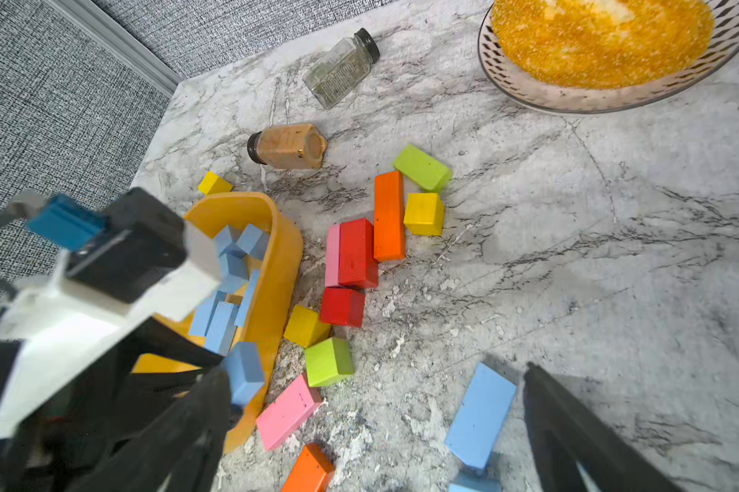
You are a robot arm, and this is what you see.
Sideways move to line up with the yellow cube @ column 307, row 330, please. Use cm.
left by 6.8
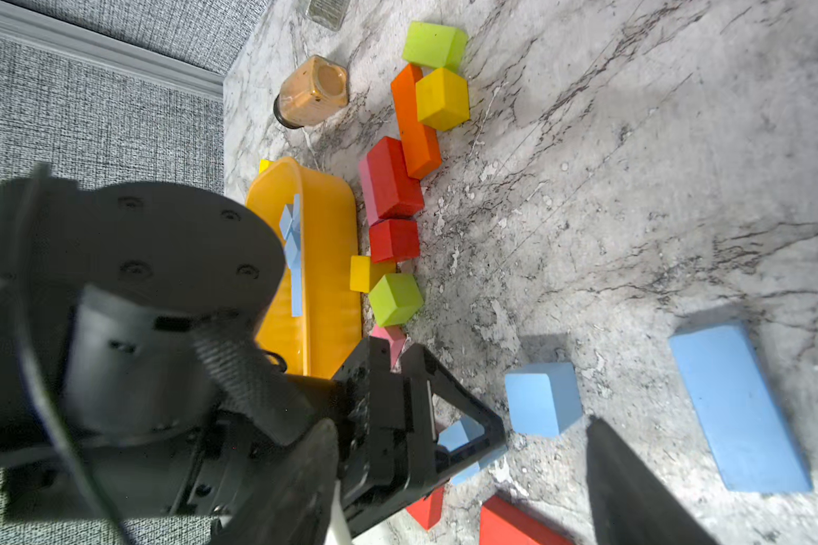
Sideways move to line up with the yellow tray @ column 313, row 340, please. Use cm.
left by 13.0
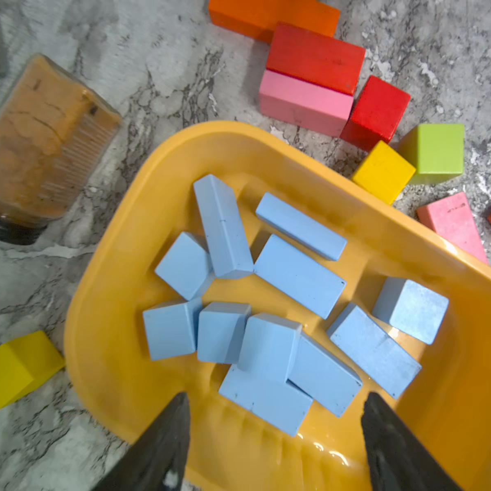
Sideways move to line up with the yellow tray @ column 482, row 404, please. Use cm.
right by 12.4
